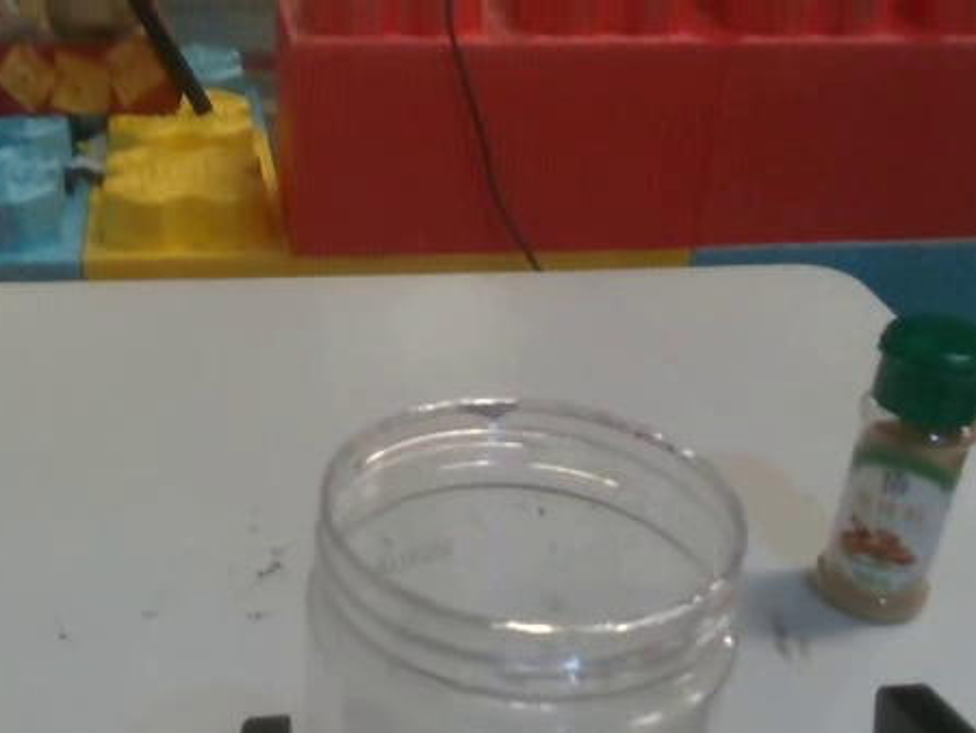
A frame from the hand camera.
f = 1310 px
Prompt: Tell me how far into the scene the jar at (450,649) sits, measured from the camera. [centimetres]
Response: ~16.9 centimetres

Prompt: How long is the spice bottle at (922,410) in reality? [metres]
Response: ~0.103 metres

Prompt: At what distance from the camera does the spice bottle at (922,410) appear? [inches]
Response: ~16.1 inches

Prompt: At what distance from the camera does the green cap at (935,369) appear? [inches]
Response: ~15.8 inches

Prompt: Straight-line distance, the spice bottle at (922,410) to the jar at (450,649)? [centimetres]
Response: ~29.6 centimetres

